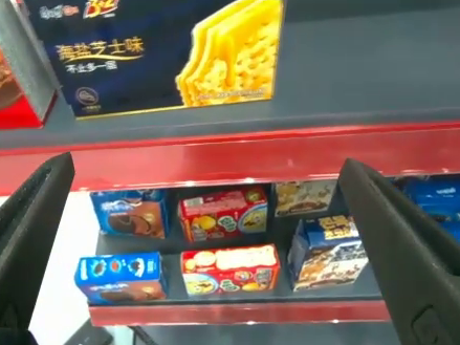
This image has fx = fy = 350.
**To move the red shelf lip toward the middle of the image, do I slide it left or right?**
Left

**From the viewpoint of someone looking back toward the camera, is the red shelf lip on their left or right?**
Left

